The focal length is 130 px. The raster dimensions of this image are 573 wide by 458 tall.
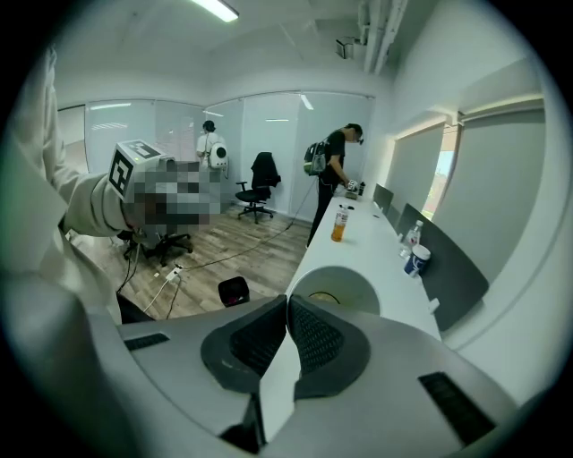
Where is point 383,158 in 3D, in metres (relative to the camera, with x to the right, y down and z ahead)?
(1.524, -1.149, 1.759)

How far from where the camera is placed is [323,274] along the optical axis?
12.4 cm

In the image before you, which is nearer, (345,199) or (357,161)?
(345,199)

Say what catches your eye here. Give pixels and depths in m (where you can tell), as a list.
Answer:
- bin (233, 292): 1.079 m
- orange bottle (341, 224): 0.687 m
- blue cup (417, 259)
- person (333, 170): 1.434 m

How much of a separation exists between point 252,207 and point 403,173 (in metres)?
2.508

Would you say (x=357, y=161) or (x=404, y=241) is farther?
(x=357, y=161)

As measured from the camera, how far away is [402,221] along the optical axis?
0.805 meters

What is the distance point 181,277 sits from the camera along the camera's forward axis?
120.8cm

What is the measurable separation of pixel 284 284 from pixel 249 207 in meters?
1.915

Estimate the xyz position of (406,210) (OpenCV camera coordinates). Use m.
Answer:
(0.827, -0.138, 0.764)

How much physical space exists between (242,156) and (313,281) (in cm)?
315.5

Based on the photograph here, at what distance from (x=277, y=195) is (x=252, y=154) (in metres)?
1.001

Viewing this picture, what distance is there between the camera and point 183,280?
118.2 cm

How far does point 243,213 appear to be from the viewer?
256.2 centimetres

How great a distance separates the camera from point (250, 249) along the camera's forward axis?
1792 millimetres

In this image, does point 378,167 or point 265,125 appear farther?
point 265,125

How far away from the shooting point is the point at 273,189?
8.889 feet

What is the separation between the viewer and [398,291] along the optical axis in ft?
1.446
